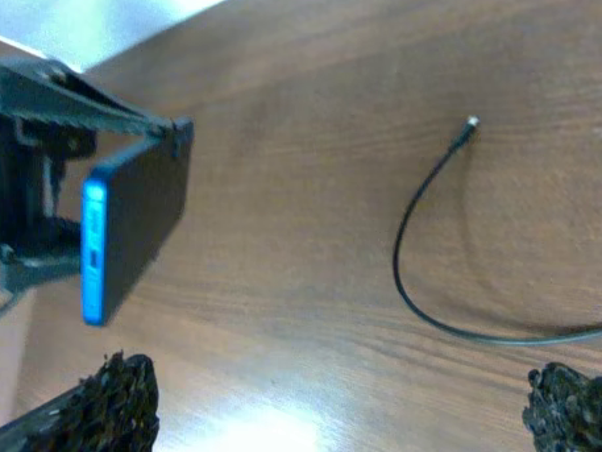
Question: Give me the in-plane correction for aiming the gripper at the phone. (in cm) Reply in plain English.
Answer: Slide 10.2 centimeters left and 0.5 centimeters up.

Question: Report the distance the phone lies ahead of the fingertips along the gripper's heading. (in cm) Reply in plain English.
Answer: About 11.8 centimeters, forward only.

